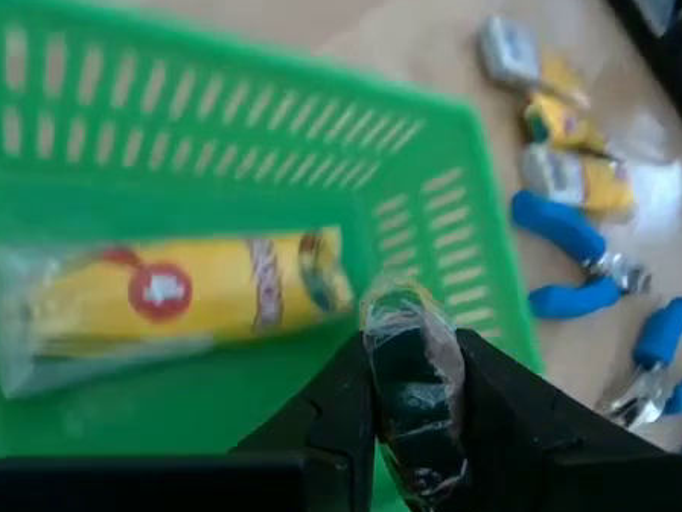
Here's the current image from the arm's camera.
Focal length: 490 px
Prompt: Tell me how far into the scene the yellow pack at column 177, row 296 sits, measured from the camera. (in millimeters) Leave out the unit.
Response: 127

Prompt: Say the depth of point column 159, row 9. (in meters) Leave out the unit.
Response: 0.181

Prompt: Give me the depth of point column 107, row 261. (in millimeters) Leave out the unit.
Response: 124

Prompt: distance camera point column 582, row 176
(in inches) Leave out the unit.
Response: 11.1

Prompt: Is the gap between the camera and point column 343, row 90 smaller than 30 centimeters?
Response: Yes.

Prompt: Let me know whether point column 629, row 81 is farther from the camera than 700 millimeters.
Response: No.

